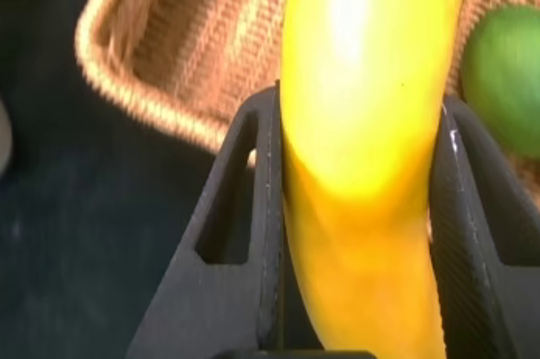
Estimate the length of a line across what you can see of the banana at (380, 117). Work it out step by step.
Real size ≈ 3.1 cm
Opposite edges: (282, 112), (439, 120)
Size in pixels = √((439 − 282)² + (120 − 112)²) = 157 px
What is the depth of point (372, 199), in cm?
9.9
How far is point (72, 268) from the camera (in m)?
0.250
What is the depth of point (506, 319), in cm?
7.1
